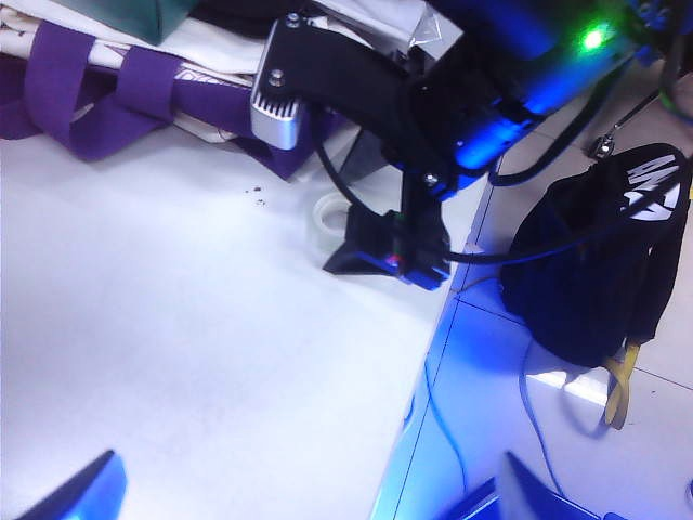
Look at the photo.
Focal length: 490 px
Question: how far left right up down to get on the purple cloth at pixel (44,89)
Answer: You'd go 7.6in to the left and 0.9in up.

Question: How far ahead of the fingertips is the purple cloth at pixel (44,89), measured along the gripper's pointing direction?
Answer: Approx. 10.4in.

